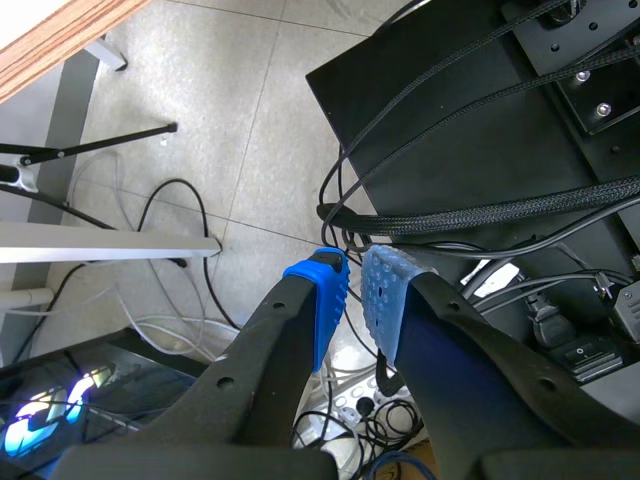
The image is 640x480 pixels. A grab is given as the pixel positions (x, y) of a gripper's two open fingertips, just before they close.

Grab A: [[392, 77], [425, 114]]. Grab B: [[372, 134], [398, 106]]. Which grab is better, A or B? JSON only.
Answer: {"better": "A", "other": "too_narrow"}

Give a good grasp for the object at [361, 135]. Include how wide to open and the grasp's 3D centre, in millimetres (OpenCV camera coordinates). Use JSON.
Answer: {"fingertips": [[383, 101], [406, 124]], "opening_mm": 27, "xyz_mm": [59, -111, 322]}

